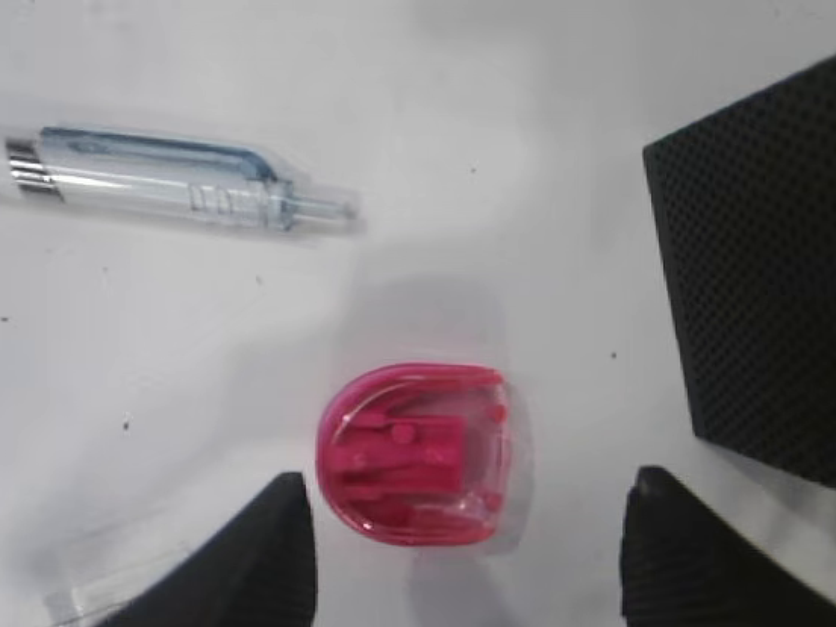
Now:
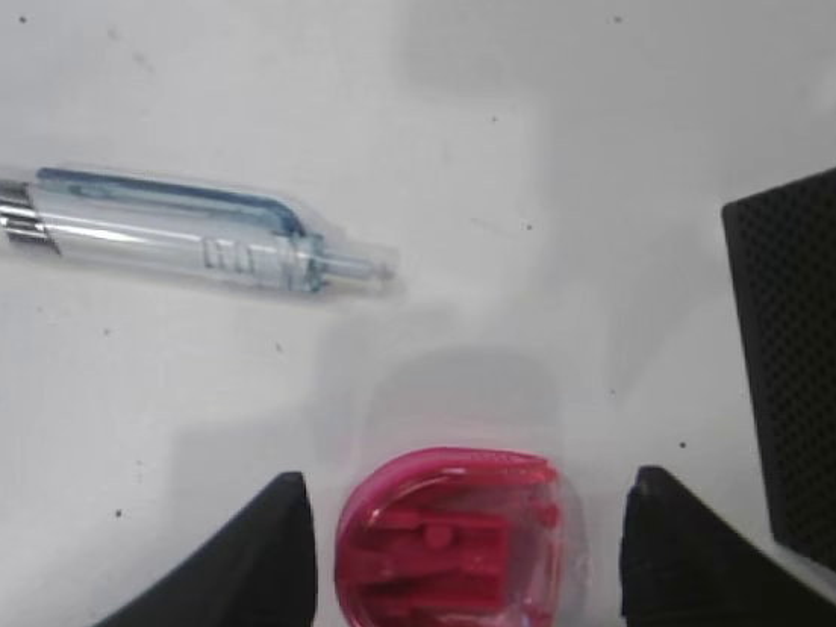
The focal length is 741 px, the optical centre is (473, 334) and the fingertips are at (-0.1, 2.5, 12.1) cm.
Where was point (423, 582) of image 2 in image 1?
[391, 471]
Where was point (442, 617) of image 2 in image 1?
[409, 501]
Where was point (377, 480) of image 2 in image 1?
[350, 390]
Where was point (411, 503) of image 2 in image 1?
[378, 407]
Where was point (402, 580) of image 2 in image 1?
[373, 470]
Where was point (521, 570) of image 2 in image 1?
[475, 460]
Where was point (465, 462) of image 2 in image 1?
[424, 372]
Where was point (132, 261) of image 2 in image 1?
[127, 206]
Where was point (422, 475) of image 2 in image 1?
[387, 383]
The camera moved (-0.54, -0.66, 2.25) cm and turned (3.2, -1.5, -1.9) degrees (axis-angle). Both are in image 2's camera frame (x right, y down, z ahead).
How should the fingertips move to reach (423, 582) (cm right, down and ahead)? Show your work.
Same point in image 1: (391, 471)
Lens distortion: small
With the camera's turn undone = (391, 471) rotated by (-3.2, 1.5, 1.9) degrees = (405, 511)
Disparity in y = 511 - 582 = -71 px
Pixels from centre = 511 - 334 = 177 px
Depth = (focal length × move down - pixels from centre × move ahead) / disparity = (741 × (-0.66) - 177 × 2.25) / (-71) = (-489.06 - 398.25) / (-71) = -887.31 / (-71) = 12.5 cm
Right of the camera = (x - centre x) × depth / focal length = (423 - 473) × 12.5 / 741 = -0.8 cm
Down from the camera = (y - centre y) × depth / focal length = (582 - 334) × 12.5 / 741 = 4.2 cm
From the fingertips = (right, down, depth) - fingertips = (-0.8, 4.2, 12.5) - (-0.1, 2.5, 12.1) = (-0.7, 1.7, 0.4) cm
Between the fingers? maybe
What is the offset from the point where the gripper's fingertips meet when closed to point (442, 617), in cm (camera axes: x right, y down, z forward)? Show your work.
Same point in image 1: (409, 501)
Lens distortion: small
With the camera's turn undone = (409, 501) rotated by (-3.2, 1.5, 1.9) degrees = (421, 543)
Disparity in y = 543 - 617 = -74 px
Pixels from centre = 543 - 334 = 209 px
Depth = (focal length × move down - pixels from centre × move ahead) / disparity = (741 × (-0.66) - 209 × 2.25) / (-74) = (-489.06 - 470.25) / (-74) = -959.31 / (-74) = 13.0 cm
Right of the camera = (x - centre x) × depth / focal length = (442 - 473) × 13.0 / 741 = -0.5 cm
Down from the camera = (y - centre y) × depth / focal length = (617 - 334) × 13.0 / 741 = 5.0 cm
From the fingertips = (right, down, depth) - fingertips = (-0.5, 5.0, 13.0) - (-0.1, 2.5, 12.1) = (-0.4, 2.5, 0.9) cm
Between the fingers? no
